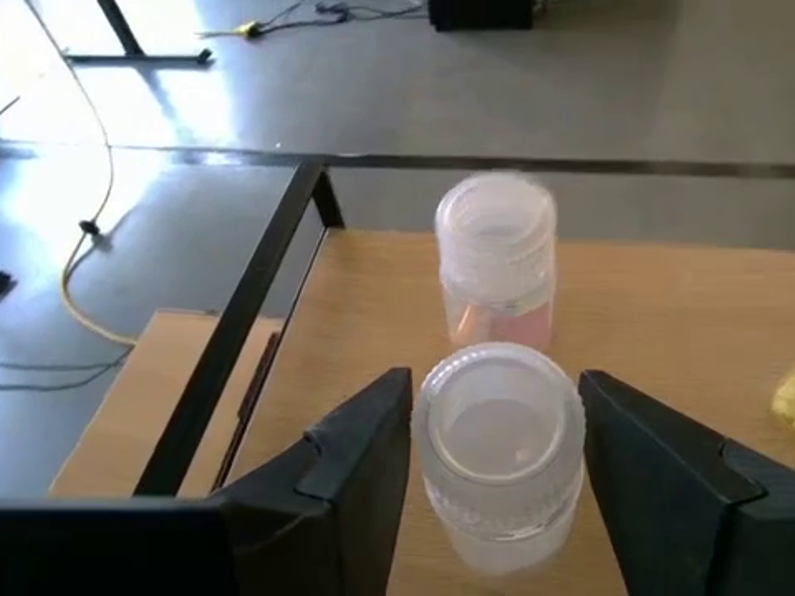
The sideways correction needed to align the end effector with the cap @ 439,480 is 0.013 meters left.
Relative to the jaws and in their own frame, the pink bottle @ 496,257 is 0.000 meters left, 0.020 meters up and 0.035 meters forward.
